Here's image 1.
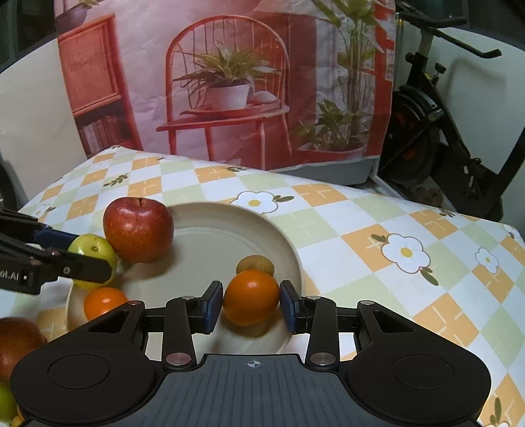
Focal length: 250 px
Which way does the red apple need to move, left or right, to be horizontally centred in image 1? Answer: right
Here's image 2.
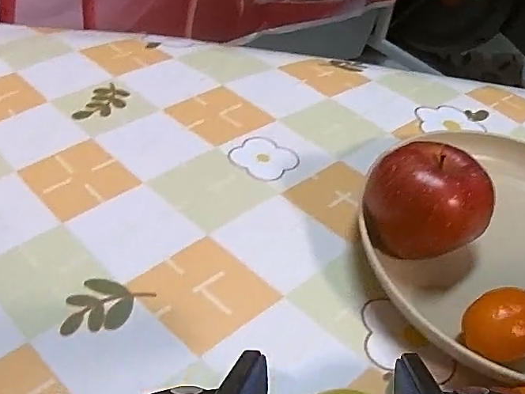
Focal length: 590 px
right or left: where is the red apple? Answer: right
